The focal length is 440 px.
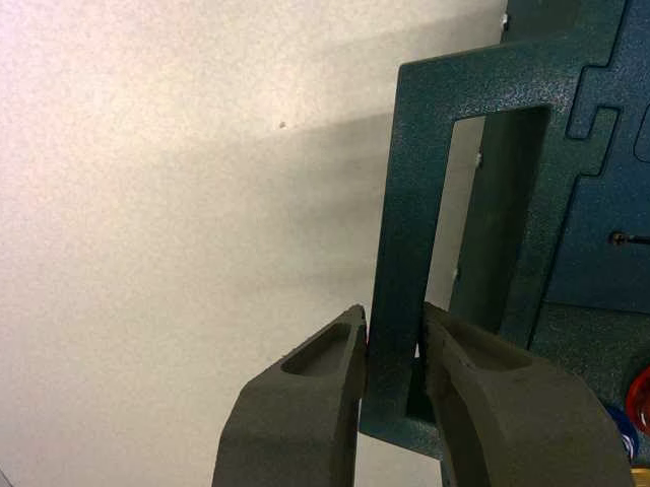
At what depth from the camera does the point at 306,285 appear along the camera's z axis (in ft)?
0.73

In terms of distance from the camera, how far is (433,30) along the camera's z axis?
0.17 metres

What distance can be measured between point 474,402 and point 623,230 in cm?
6.6

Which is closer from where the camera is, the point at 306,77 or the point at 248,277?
the point at 306,77

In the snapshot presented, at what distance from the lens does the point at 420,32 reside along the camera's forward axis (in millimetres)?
170

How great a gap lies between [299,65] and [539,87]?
0.358 feet

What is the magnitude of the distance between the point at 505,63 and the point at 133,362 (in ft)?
0.82

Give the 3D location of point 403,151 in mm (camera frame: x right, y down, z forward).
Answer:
(20, -23, 110)

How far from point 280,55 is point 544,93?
0.12 m

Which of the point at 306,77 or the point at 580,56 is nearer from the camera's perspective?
the point at 580,56

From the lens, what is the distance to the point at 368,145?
191mm

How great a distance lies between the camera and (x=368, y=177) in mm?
196

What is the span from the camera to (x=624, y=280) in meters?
0.11

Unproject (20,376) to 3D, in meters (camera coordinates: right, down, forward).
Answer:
(-0.185, 0.082, 0.282)

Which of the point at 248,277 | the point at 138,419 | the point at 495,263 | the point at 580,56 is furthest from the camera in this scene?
the point at 138,419

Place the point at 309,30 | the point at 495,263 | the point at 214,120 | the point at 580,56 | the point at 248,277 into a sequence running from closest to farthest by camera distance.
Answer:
the point at 580,56, the point at 495,263, the point at 309,30, the point at 214,120, the point at 248,277

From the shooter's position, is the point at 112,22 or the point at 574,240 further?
the point at 112,22

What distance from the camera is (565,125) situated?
101mm

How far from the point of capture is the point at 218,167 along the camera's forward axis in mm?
206

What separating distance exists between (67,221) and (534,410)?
23.1cm

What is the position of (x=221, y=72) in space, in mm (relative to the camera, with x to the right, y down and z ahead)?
(-42, -72, 188)

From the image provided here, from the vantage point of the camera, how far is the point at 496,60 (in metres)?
0.10

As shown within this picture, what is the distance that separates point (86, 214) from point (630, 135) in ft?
0.75
